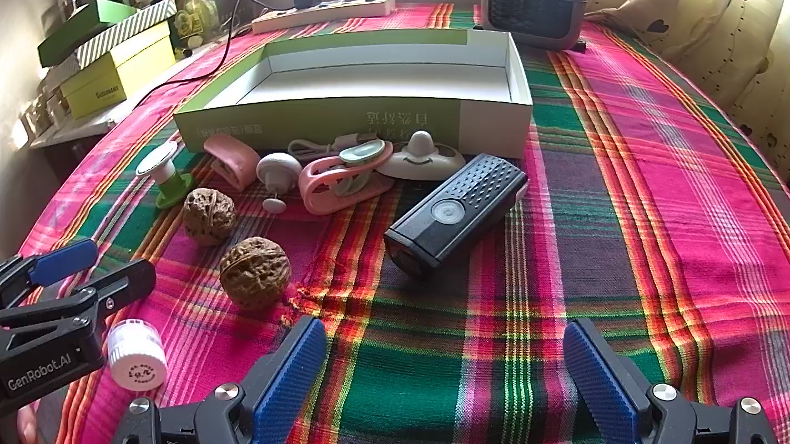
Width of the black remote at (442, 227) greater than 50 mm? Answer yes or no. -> no
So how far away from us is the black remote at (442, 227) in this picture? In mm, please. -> 125 mm
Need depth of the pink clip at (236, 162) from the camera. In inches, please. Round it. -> 6 in
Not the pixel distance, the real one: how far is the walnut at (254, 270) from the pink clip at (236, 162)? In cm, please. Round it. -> 8 cm
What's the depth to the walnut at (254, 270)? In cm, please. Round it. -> 11 cm
